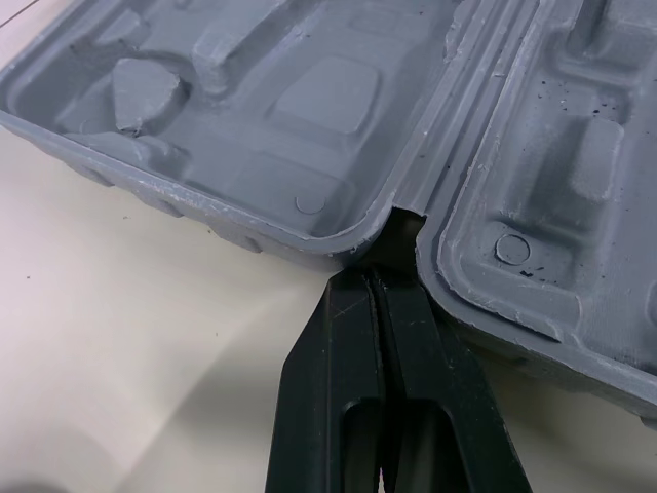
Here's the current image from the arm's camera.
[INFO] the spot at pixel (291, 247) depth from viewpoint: 82 mm
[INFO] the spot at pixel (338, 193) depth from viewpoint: 102 mm
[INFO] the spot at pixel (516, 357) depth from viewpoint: 76 mm
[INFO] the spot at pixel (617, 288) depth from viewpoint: 85 mm
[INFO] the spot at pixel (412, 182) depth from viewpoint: 84 mm
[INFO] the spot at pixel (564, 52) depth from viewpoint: 111 mm
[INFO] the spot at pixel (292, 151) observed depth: 110 mm
